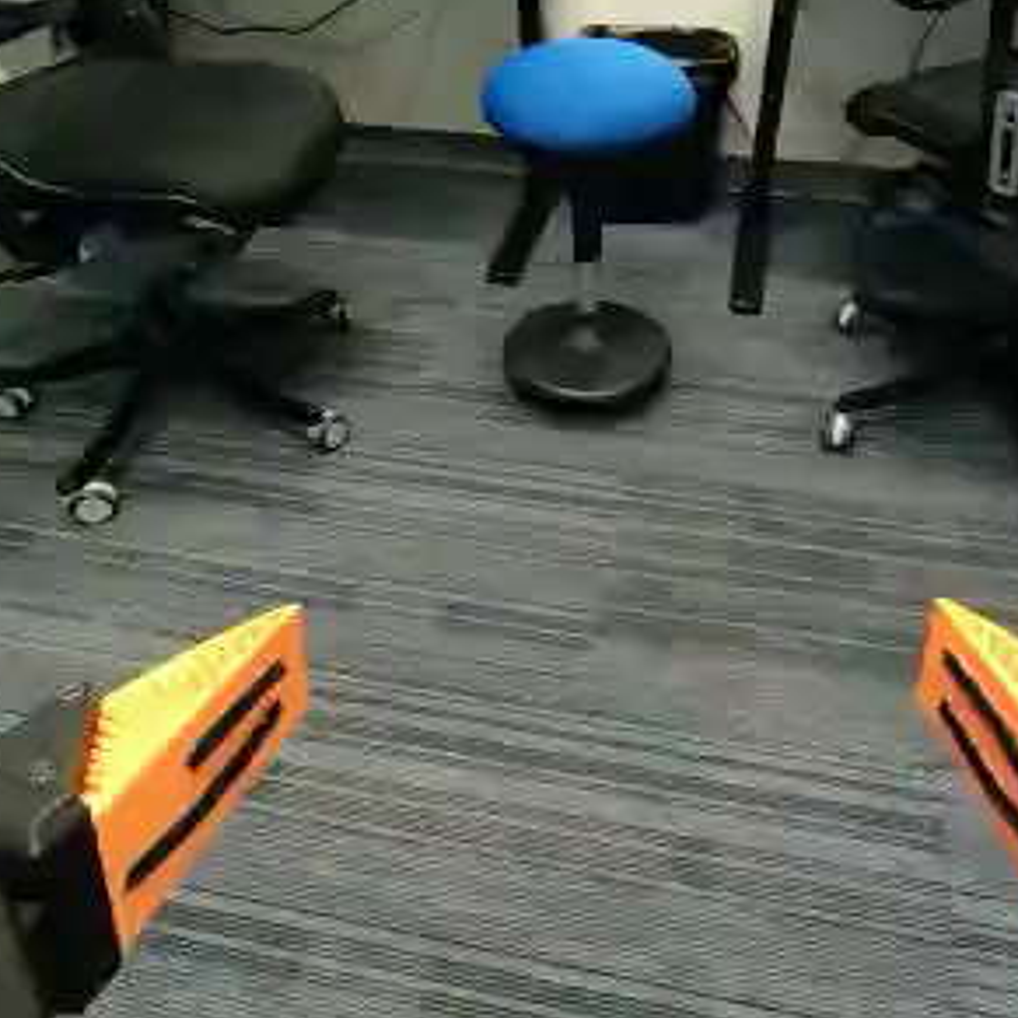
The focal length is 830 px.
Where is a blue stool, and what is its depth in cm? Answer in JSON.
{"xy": [578, 106], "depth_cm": 117.4}
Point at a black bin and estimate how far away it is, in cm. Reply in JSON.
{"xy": [666, 183], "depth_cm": 200.8}
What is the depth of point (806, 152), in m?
2.15
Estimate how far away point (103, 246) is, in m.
1.17
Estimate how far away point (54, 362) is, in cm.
152.4
